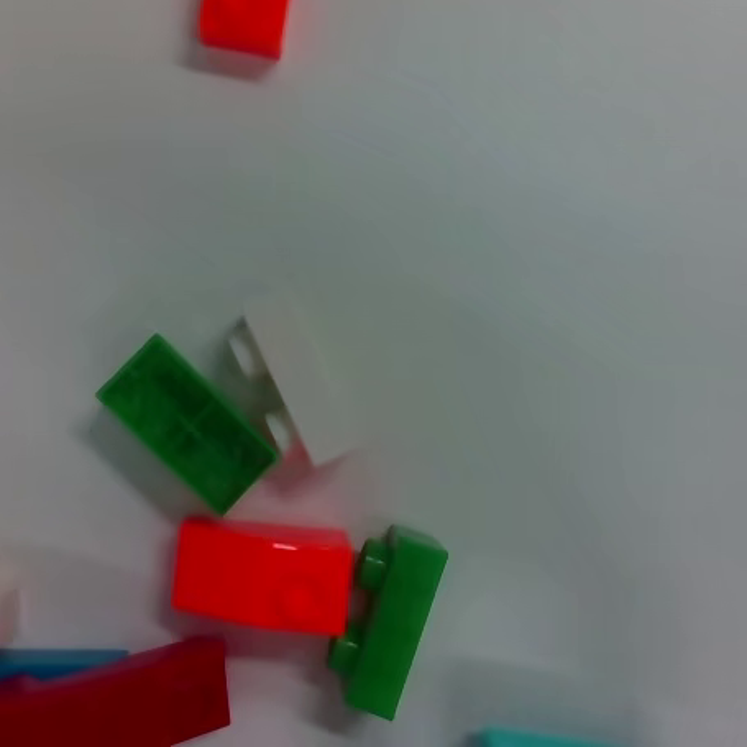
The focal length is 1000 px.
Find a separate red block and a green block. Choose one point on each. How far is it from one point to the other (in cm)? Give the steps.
Separate red block: at (155, 698), depth ~ 17.8 cm
Green block: at (158, 394), depth ~ 18.2 cm
Gap across the image ~ 5.3 cm
Depth gap = 18.2 - 17.8 = 0.4 cm
Straight-line distance = sqrt(gap across the image**2 + depth gap**2) = sqrt(5.3**2 + 0.4**2) = 5.3 cm
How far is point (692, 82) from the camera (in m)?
0.20
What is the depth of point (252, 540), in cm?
17.9
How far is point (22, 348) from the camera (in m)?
0.19
